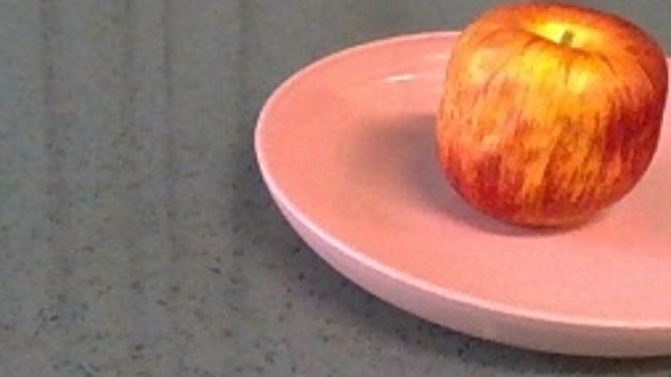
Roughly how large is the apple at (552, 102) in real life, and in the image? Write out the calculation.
True span ≈ 7.1 cm
Endpoints: (527, 224), (573, 5)
Span in pixels = √((573 - 527)² + (224 - 5)²) = 224 px
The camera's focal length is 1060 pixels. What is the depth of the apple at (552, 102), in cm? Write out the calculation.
Distance = focal length × true span / span in pixels = 1060 × 7.1 / 224 = 33.6 cm
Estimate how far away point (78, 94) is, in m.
0.448
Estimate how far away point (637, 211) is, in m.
0.353
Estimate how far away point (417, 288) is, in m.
0.277
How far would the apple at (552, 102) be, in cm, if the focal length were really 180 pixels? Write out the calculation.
Distance = focal length × true span / span in pixels = 180 × 7.1 / 224 = 5.7 cm
